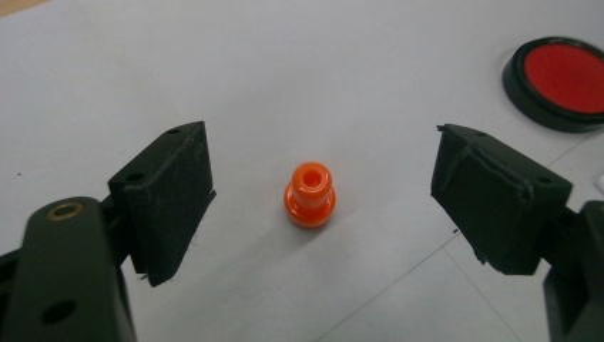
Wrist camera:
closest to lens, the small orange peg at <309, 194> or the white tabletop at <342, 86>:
the small orange peg
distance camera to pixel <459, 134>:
9.4 cm
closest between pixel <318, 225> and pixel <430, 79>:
pixel <318, 225>
